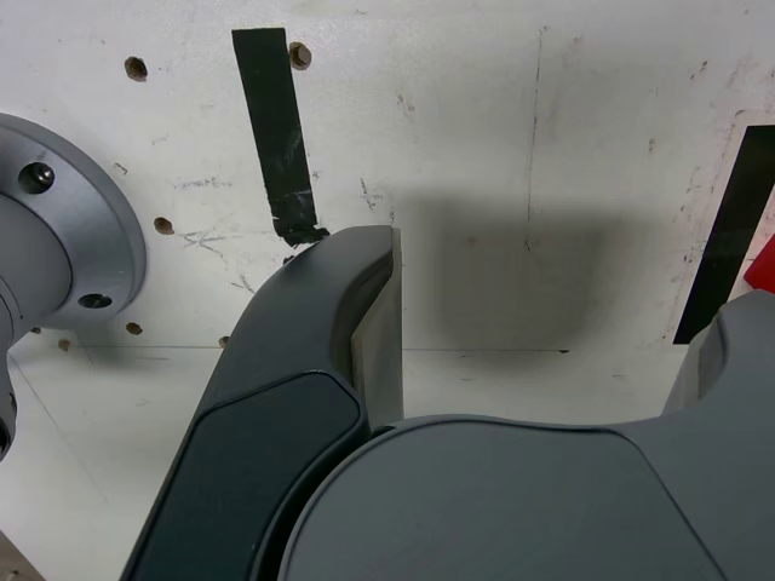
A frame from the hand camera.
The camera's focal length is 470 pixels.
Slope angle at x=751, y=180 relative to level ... 0 degrees
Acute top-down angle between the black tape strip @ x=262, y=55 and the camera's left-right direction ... 83 degrees
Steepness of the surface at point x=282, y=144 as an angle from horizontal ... 0 degrees
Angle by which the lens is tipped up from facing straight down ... 34 degrees
